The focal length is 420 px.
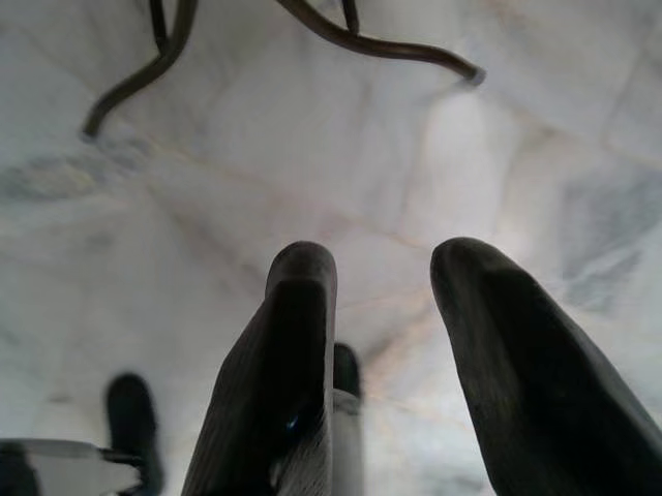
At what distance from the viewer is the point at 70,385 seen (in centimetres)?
66.3

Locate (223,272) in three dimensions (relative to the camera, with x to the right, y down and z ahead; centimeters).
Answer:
(-17.3, 4.7, 66.3)

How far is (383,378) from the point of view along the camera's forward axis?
64.5 centimetres

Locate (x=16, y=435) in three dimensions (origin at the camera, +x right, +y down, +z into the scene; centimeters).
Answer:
(-50.4, 30.7, 66.2)

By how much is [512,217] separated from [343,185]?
27.2 cm

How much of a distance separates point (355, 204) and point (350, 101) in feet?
0.557

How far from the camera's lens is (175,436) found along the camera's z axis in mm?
651

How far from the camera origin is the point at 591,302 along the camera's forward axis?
25.64 inches

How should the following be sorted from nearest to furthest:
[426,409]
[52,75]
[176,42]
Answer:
1. [176,42]
2. [426,409]
3. [52,75]

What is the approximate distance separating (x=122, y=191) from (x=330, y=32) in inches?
16.45

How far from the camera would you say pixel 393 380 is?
64.4 cm

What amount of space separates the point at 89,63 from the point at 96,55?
21 mm

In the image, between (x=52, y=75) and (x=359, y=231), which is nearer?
(x=359, y=231)

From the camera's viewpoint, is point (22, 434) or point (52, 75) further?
point (52, 75)

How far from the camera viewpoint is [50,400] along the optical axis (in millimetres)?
663

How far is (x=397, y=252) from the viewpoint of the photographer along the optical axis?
661 mm

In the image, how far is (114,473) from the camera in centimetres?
54.2

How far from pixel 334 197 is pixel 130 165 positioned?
0.340m

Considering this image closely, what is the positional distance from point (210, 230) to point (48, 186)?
0.958ft

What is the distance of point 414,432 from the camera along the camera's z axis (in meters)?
0.638

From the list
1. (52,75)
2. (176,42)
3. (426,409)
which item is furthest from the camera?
(52,75)

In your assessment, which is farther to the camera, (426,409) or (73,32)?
(73,32)

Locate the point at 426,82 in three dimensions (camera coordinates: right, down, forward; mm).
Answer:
(153, -262, 679)
